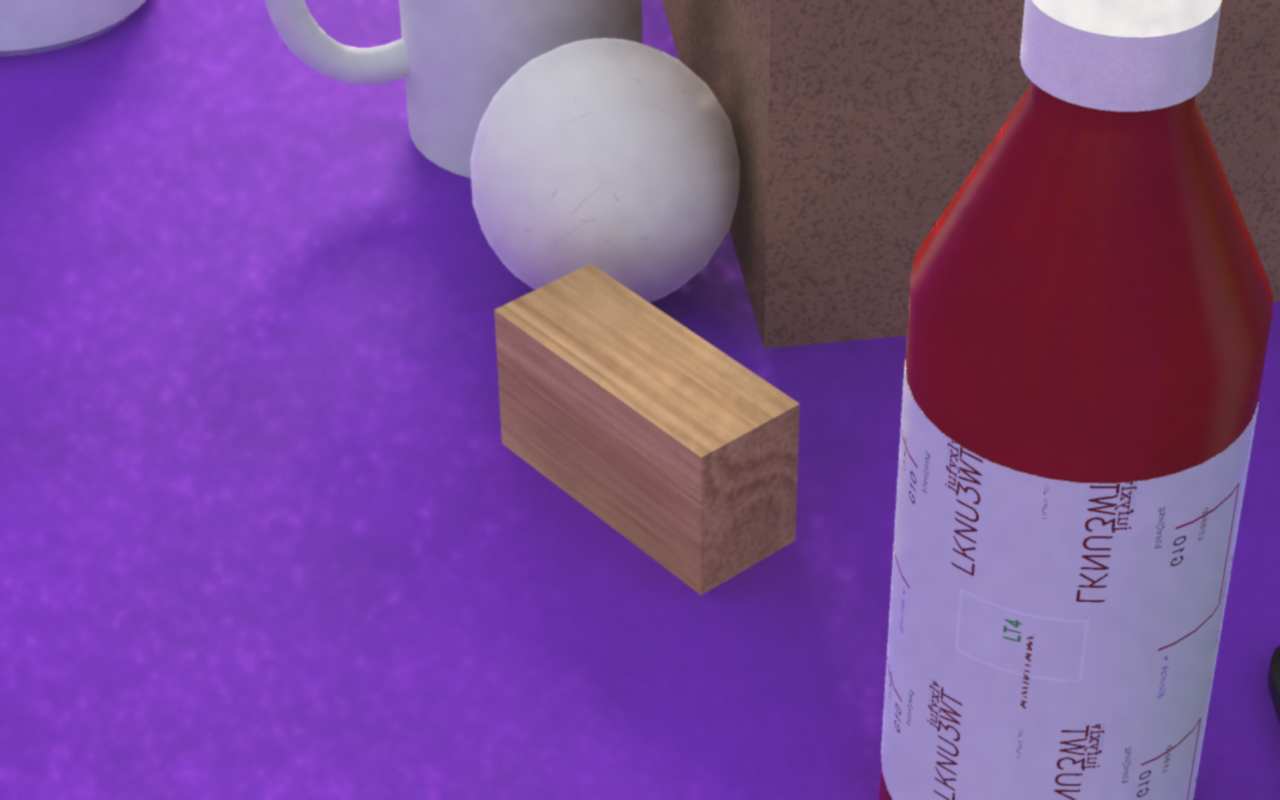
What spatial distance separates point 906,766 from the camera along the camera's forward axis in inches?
19.29

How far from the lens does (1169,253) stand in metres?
0.412

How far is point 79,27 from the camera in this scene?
761mm

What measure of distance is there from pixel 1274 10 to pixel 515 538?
8.40 inches

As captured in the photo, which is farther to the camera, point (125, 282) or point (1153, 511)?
point (125, 282)

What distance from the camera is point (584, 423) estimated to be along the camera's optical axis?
22.85 inches

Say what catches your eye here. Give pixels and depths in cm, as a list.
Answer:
- ball [605,168]: 61.2 cm

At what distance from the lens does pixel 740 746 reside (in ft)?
1.753

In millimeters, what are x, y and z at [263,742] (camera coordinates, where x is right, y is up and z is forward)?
(-77, -70, 537)

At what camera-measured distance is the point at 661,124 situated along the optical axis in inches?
24.26

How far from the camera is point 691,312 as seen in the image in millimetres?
656

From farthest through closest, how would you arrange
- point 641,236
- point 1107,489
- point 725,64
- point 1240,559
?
point 725,64 → point 641,236 → point 1240,559 → point 1107,489

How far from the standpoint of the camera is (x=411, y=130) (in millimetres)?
721

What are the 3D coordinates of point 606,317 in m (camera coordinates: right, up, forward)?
(-0.008, 0.019, 0.588)

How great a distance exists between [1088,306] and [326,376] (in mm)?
268

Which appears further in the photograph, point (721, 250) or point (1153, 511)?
point (721, 250)

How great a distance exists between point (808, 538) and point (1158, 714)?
13.6 cm

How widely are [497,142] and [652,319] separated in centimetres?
6.8
